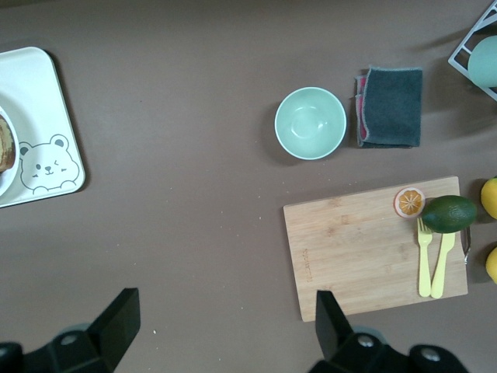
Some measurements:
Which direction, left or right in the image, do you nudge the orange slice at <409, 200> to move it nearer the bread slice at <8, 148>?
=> Left.
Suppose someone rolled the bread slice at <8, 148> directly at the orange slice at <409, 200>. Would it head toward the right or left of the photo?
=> Right.
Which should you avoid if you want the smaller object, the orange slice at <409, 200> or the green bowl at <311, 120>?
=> The green bowl.
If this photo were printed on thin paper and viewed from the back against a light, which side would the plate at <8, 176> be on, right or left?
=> Right.
